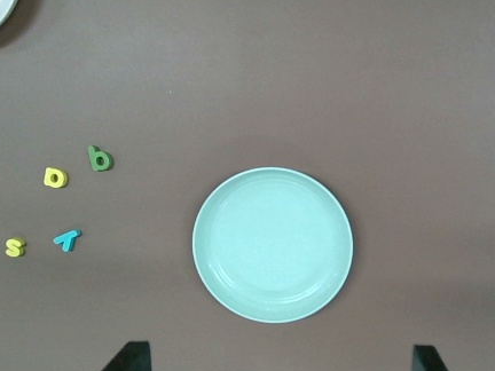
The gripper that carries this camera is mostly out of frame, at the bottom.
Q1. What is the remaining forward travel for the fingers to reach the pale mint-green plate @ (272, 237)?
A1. Roughly 401 mm.

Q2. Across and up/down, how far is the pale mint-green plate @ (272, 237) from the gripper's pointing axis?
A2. Left: 39 mm / down: 44 mm.

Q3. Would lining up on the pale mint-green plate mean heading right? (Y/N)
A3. N.

